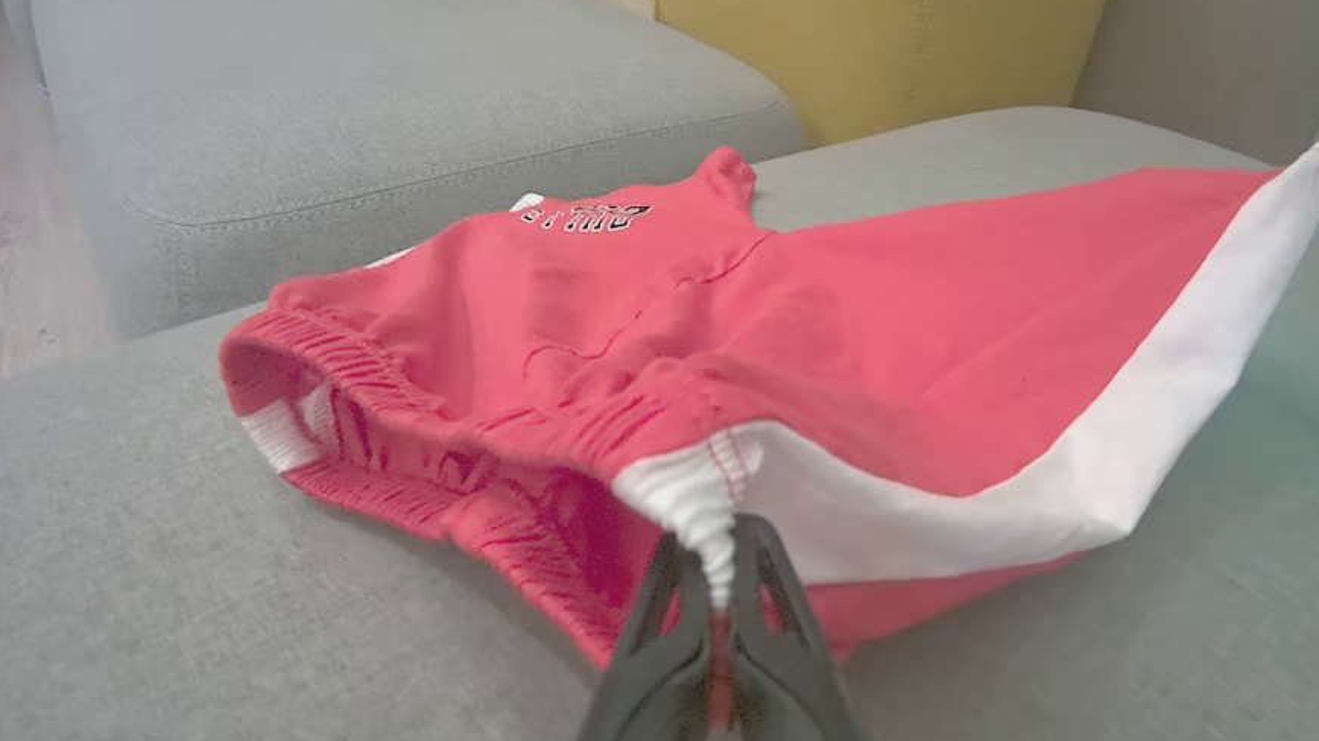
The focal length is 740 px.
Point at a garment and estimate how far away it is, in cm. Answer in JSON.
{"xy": [807, 337], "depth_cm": 24.3}
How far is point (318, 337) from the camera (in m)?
0.192
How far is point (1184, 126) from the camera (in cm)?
75.4
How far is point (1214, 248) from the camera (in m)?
0.226
